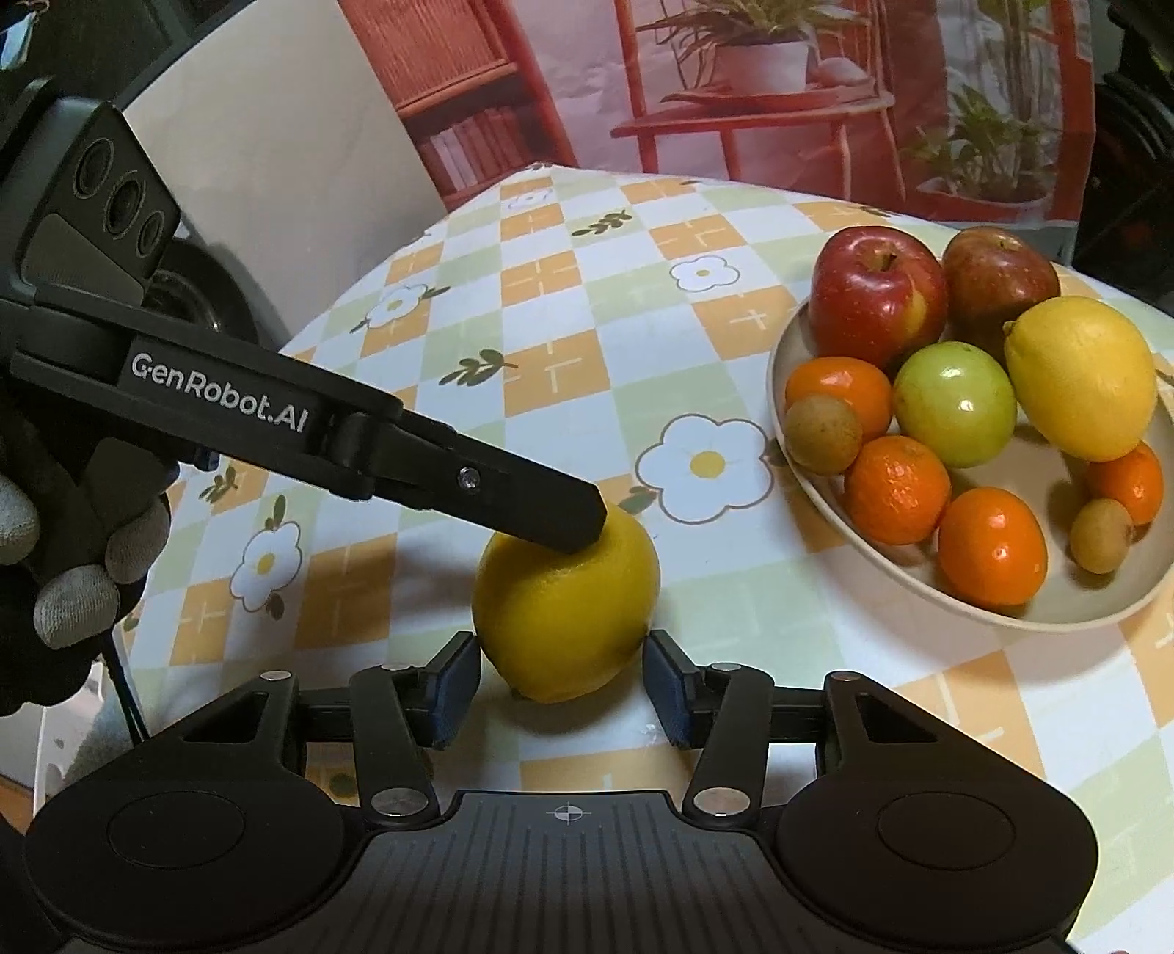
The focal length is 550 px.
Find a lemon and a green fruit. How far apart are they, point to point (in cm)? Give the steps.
Lemon: pixel (560, 624), depth: about 12.8 cm
Green fruit: pixel (952, 392), depth: about 14.5 cm
Gap in the image plane: about 14.6 cm
Depth gap = 14.5 - 12.8 = 1.7 cm
Total distance = sqrt(gap in the image plane^2 + depth gap^2) = sqrt(14.6^2 + 1.7^2) = 14.7 cm
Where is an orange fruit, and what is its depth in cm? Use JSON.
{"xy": [894, 485], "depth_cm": 14.8}
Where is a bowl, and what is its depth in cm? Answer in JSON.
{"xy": [1029, 468], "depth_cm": 15.7}
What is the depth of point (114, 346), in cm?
6.7
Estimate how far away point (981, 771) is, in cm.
5.2
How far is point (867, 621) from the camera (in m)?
0.158
